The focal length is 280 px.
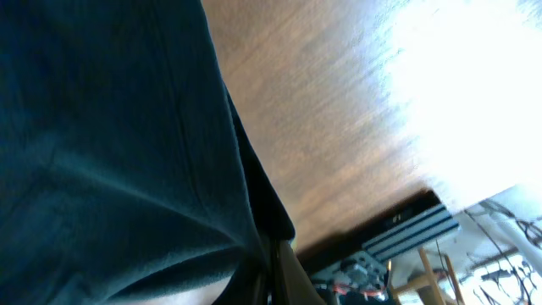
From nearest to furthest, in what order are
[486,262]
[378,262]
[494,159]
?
[494,159] < [378,262] < [486,262]

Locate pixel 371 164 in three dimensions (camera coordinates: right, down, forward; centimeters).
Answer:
(10.5, 1.4, 28.1)

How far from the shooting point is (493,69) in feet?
0.74

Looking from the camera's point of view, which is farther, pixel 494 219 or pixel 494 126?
pixel 494 219

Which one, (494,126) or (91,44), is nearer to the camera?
(91,44)

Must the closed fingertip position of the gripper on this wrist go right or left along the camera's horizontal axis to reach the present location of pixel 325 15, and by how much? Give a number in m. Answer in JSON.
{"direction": "right", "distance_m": 0.041}

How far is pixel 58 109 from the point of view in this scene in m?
0.21

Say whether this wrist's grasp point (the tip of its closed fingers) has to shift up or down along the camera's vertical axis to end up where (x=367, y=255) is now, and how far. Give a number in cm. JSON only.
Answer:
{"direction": "down", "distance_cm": 8.7}

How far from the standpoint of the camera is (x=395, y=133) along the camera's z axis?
0.853 feet

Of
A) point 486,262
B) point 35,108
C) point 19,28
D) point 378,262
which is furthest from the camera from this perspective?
point 486,262

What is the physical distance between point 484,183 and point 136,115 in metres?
0.36

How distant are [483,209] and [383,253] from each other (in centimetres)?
115.1

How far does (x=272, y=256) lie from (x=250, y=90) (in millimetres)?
170

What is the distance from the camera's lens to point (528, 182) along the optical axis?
30.5 cm

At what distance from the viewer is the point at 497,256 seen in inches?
49.62

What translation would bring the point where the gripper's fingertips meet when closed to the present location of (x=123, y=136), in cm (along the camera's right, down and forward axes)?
(-10.9, -4.6, 11.1)

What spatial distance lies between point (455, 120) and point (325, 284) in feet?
0.78

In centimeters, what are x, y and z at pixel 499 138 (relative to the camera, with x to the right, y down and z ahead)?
(22.8, -1.3, 26.8)

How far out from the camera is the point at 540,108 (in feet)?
0.82

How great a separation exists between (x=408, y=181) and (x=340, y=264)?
0.13 metres

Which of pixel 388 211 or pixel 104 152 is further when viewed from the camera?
pixel 388 211

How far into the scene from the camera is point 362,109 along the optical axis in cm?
24.4

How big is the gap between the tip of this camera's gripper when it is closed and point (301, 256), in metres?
0.30

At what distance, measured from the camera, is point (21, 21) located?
0.19 m

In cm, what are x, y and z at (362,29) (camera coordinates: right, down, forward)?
(7.0, -9.1, 20.4)

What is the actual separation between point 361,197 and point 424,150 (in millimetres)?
82

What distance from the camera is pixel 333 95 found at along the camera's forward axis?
234 millimetres
